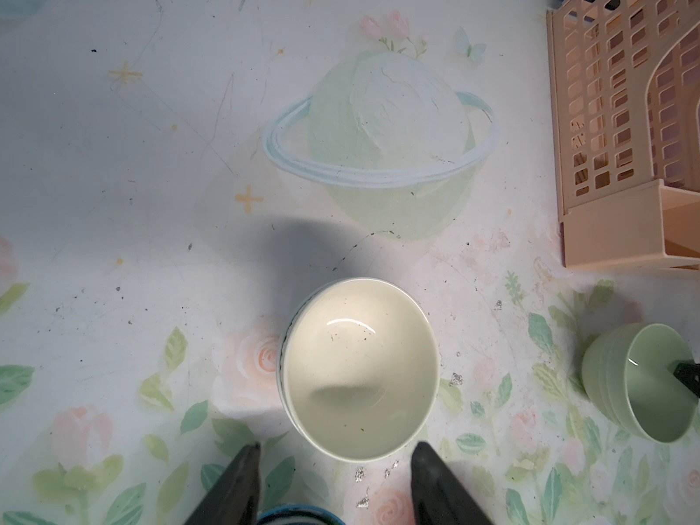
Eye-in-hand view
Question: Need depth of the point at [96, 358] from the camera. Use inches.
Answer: About 8.3 inches.

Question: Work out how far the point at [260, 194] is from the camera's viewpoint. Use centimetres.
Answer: About 26.7 centimetres.

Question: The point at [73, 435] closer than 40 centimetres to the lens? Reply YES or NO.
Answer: YES.

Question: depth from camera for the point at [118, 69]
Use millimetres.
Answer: About 243 millimetres.

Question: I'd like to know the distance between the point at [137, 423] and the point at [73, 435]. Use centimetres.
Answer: About 4.1 centimetres.

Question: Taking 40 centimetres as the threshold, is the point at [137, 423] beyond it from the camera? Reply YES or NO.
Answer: NO.

